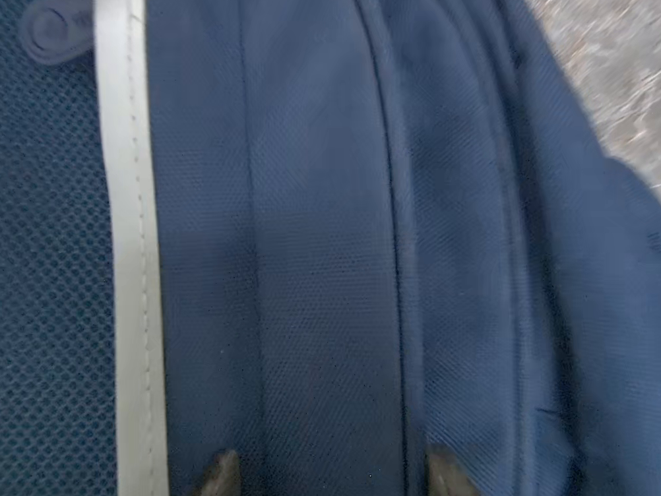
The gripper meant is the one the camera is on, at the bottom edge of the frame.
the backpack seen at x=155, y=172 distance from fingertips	71 millimetres
